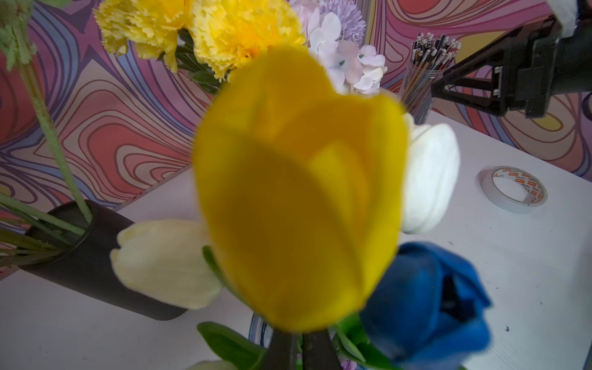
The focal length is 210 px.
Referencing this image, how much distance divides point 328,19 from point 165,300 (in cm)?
21.9

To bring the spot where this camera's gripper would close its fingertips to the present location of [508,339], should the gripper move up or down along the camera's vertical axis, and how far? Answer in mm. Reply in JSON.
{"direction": "down", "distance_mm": 155}

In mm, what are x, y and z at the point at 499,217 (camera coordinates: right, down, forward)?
(381, 64, 388)

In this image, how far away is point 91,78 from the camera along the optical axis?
0.367 metres

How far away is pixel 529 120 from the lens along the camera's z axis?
488 millimetres

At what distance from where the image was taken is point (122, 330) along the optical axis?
0.333 meters

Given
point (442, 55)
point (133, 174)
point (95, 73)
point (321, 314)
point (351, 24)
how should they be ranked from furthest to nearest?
point (133, 174) > point (442, 55) > point (95, 73) > point (351, 24) > point (321, 314)

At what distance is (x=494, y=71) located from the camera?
0.232 m

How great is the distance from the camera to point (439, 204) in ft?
0.258

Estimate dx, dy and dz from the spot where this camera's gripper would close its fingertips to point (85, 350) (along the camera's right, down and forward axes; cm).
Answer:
(-33.0, 19.6, 22.6)

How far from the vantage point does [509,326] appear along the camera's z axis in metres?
0.295

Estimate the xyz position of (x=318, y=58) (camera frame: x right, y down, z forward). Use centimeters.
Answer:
(1.9, -10.4, 18.6)

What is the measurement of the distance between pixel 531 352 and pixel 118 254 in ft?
1.545

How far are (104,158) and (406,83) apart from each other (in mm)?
693

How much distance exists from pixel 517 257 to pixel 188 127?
0.706 meters

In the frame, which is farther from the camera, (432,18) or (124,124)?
(432,18)

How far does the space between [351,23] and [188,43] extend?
16.8cm

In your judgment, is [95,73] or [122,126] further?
[122,126]

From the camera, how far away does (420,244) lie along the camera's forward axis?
60 millimetres

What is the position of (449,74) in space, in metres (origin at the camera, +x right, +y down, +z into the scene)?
(0.192, -0.127, 0.262)

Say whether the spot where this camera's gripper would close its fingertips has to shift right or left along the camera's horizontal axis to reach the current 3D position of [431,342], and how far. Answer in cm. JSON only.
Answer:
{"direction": "right", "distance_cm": 3.1}

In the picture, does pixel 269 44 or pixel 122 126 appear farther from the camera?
pixel 122 126

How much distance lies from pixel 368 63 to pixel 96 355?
52.9cm

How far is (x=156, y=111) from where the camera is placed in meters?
0.454

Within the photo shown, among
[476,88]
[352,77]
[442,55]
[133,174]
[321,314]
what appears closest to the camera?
[321,314]

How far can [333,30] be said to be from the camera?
187mm

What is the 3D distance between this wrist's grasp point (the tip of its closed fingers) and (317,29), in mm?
196
